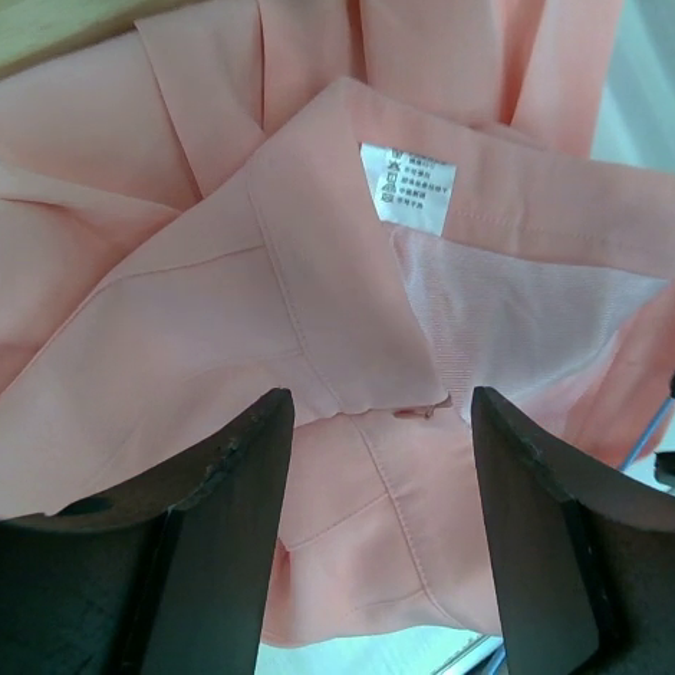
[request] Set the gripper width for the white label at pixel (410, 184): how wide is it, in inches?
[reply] 1.3
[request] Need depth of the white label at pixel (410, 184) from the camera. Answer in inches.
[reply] 8.3
